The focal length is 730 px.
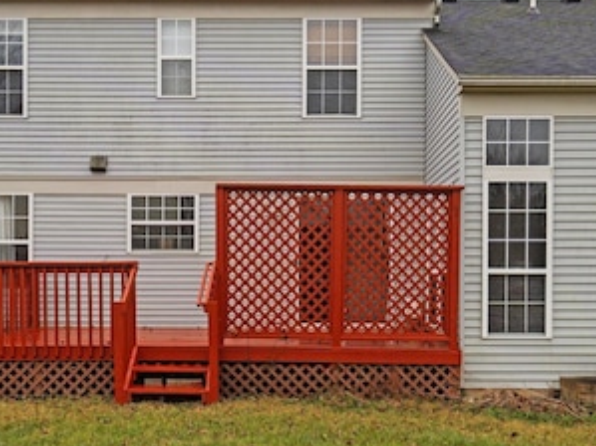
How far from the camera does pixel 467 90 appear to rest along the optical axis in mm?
8741

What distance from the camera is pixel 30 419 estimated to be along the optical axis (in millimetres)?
6920

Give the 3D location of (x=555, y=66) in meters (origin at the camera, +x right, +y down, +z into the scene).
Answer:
(3.12, -1.87, 9.04)

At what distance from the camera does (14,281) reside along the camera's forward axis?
8.68 metres

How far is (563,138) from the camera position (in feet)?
28.7

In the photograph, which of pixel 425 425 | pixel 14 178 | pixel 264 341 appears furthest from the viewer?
pixel 14 178

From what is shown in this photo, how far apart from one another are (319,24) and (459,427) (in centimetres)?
707

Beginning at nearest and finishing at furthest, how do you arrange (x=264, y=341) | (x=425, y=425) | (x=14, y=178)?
(x=425, y=425) → (x=264, y=341) → (x=14, y=178)

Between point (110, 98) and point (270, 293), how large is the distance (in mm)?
4944

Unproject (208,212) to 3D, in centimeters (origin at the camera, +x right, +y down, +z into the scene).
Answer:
(-139, -15, 1137)

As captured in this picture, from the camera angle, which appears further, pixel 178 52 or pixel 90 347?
pixel 178 52

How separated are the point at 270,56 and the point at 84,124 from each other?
3057 mm

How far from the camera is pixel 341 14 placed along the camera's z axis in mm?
11650

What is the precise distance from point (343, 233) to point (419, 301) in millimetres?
1197

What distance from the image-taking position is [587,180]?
343 inches

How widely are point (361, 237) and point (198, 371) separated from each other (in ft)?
7.82

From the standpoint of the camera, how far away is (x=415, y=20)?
38.1ft

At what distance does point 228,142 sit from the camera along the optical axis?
37.9 ft

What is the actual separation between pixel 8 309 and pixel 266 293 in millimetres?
3071

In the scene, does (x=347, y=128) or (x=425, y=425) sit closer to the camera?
(x=425, y=425)

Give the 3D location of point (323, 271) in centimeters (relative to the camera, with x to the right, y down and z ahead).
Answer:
(30, 57, 825)

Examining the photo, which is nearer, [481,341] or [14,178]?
[481,341]

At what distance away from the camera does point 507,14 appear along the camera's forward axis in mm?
12497
